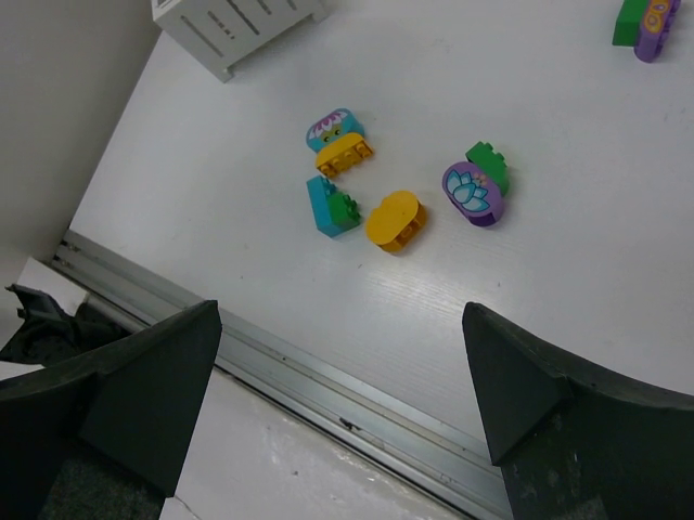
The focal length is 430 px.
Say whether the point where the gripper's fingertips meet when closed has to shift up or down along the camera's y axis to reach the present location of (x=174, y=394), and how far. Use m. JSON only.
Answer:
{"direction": "down", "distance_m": 0.018}

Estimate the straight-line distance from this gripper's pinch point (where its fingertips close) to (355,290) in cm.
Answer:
30.9

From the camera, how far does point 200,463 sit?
1.579 feet

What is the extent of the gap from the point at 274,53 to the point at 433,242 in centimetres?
38.3

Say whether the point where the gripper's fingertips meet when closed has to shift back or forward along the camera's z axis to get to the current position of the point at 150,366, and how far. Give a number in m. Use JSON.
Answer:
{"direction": "back", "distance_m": 0.049}

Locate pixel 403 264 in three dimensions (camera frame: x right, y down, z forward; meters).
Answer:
(0.049, 0.008, 0.441)

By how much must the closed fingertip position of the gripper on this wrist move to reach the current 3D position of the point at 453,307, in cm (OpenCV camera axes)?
(9.9, 2.9, 25.9)

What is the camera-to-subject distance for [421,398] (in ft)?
1.312

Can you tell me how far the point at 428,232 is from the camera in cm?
43.9

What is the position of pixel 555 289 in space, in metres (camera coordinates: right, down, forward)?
(0.175, 0.029, 0.373)

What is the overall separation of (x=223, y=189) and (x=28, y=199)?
382mm

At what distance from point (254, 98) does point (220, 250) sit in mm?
226

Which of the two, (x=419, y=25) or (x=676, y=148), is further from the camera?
(x=419, y=25)

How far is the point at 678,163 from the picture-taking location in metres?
0.357

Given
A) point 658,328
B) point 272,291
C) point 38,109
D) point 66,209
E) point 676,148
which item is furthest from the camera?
point 66,209

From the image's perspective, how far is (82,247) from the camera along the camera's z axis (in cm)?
69.9

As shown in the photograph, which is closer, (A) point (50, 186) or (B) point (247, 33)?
(B) point (247, 33)

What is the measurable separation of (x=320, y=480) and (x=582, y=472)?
0.397m

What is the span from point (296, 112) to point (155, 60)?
1.183 ft

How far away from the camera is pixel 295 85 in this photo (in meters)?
0.576

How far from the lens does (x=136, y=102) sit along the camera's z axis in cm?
73.3

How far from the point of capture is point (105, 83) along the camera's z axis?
0.748 m

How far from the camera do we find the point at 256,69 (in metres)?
0.619

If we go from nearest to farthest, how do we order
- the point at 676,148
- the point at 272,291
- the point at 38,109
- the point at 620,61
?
the point at 676,148
the point at 620,61
the point at 272,291
the point at 38,109

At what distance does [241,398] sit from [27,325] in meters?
0.261

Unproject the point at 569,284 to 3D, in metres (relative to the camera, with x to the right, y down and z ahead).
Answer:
(0.186, 0.024, 0.370)

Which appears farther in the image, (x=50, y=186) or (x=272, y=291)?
(x=50, y=186)
